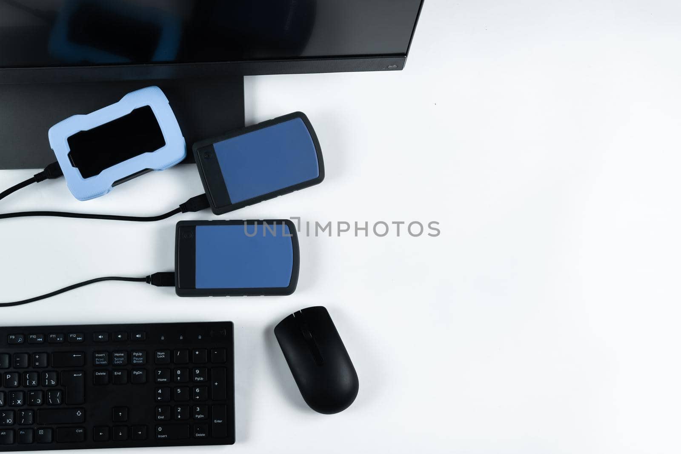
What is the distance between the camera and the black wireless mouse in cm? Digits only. 73.3
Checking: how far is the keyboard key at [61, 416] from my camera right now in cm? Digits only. 72.2
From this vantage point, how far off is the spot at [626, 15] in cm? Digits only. 79.8
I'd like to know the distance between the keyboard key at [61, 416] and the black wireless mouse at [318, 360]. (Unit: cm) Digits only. 26.6
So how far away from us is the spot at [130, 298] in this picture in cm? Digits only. 75.4
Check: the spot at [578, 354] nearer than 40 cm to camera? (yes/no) No.
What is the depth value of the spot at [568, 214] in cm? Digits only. 78.2
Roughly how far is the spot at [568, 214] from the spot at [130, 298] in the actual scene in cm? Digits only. 48.0
